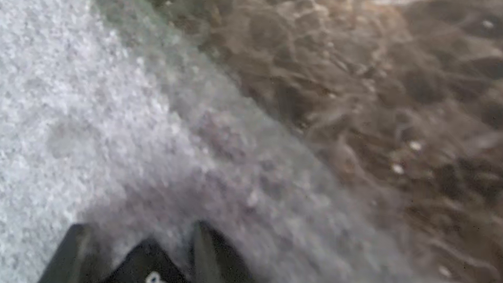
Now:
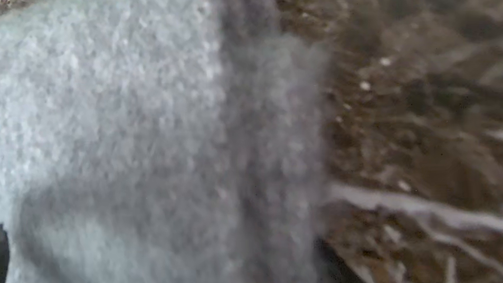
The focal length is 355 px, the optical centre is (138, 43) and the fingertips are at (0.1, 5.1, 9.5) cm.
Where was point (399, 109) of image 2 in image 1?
[433, 193]
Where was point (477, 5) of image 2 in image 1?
[497, 96]
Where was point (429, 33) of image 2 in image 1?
[456, 120]
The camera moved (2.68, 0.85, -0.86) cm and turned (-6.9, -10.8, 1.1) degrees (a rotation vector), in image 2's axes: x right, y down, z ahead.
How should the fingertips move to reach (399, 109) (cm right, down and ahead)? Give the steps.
In image 1: (433, 193)
Lens distortion: small
Without the rotation = (433, 193) rotated by (6.9, 10.8, -1.1) degrees = (553, 162)
Shift in x = 553 - 399 = 154 px
Pixels from centre = 553 - 138 = 415 px
Depth = (focal length * move right - pixels from centre * move ahead) / shift = (355 * 2.68 - 415 * (-0.86)) / 154 = (951.4 - (-356.9)) / 154 = 1308.3 / 154 = 8.5 cm
Right of the camera = (x - centre x) * depth / focal length = (399 - 138) * 8.5 / 355 = 6.2 cm
Down from the camera = (y - centre y) * depth / focal length = (109 - 43) * 8.5 / 355 = 1.6 cm
From the fingertips = (right, down, depth) - fingertips = (6.2, 1.6, 8.5) - (0.1, 5.1, 9.5) = (6.1, -3.5, -1.0) cm
Would closing now pinch that exact spot? no
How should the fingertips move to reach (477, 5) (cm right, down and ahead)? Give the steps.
In image 1: (497, 96)
Lens distortion: small
Without the rotation = (497, 96) rotated by (6.9, 10.8, -1.1) degrees = (662, 51)
Shift in x = 662 - 477 = 185 px
Pixels from centre = 662 - 138 = 524 px
Depth = (focal length * move right - pixels from centre * move ahead) / shift = (355 * 2.68 - 524 * (-0.86)) / 185 = (951.4 - (-450.64)) / 185 = 1402.04 / 185 = 7.6 cm
Right of the camera = (x - centre x) * depth / focal length = (477 - 138) * 7.6 / 355 = 7.3 cm
Down from the camera = (y - centre y) * depth / focal length = (5 - 43) * 7.6 / 355 = -0.8 cm
From the fingertips = (right, down, depth) - fingertips = (7.3, -0.8, 7.6) - (0.1, 5.1, 9.5) = (7.2, -5.9, -1.9) cm
Would closing now pinch that exact spot? no
